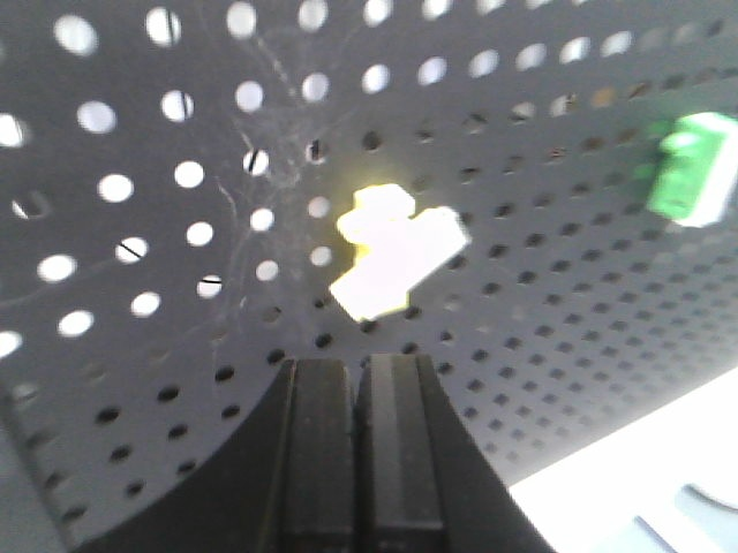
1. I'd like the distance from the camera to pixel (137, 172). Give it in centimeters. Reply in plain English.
Pixel (137, 172) lies at roughly 12.8 cm from the camera.
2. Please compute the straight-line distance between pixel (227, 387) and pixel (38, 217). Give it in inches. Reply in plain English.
The estimated distance from pixel (38, 217) to pixel (227, 387) is 2.9 in.
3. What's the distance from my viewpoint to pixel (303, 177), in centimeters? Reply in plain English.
The z-distance from the camera to pixel (303, 177) is 14.8 cm.
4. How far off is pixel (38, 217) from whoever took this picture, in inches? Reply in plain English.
Seen from the camera, pixel (38, 217) lies at a depth of 4.8 in.
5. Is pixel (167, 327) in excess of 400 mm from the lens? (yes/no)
no
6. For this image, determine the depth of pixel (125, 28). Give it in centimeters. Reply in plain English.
Pixel (125, 28) is at a depth of 11.4 cm.
